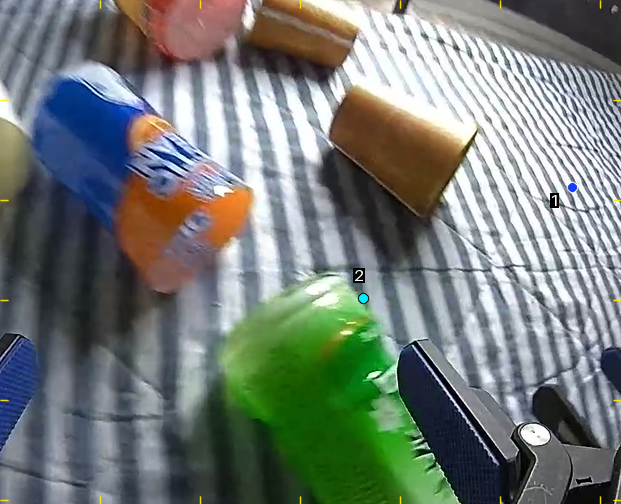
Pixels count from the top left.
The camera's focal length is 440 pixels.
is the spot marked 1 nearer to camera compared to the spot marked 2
no
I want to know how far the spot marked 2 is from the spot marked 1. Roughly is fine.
29 cm
